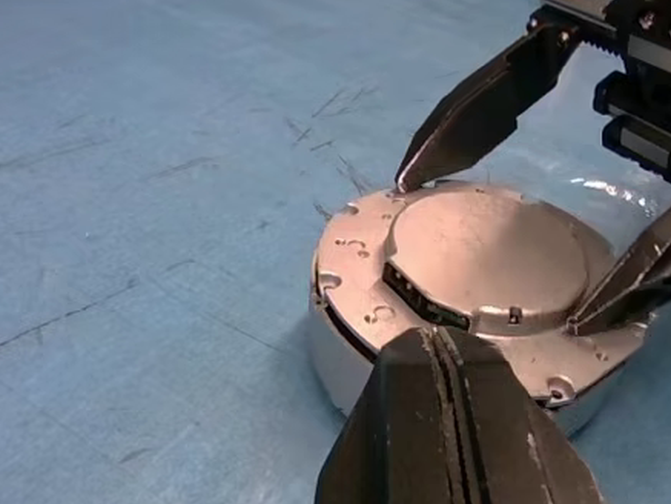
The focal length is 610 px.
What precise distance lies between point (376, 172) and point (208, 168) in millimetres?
72

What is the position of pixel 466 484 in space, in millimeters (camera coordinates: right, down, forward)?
(14, 25, 62)

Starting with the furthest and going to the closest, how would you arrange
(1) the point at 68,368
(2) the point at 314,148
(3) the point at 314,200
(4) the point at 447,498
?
(2) the point at 314,148, (3) the point at 314,200, (1) the point at 68,368, (4) the point at 447,498

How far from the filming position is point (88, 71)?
315 mm

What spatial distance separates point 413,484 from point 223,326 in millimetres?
139

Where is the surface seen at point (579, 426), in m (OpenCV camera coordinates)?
(0.066, 0.047, 0.157)

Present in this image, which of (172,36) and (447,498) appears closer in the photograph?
(447,498)

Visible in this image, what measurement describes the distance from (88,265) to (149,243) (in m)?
0.022

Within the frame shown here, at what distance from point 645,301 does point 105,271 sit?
16.6 cm

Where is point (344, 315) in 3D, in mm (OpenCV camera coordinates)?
(2, 16, 150)

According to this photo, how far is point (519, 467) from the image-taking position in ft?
0.207

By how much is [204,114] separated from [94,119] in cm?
4.8

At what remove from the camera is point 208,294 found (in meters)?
0.205

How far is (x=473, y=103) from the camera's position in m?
0.190

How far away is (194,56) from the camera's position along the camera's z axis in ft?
1.116

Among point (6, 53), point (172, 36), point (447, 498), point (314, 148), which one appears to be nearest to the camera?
point (447, 498)

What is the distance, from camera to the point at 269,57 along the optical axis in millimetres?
351

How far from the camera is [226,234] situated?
0.752 ft

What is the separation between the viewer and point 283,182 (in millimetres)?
260

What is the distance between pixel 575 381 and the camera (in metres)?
0.137

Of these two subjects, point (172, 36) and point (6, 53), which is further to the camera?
point (172, 36)

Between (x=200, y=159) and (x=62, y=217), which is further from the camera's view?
(x=200, y=159)

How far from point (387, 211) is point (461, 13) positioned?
13.15 inches
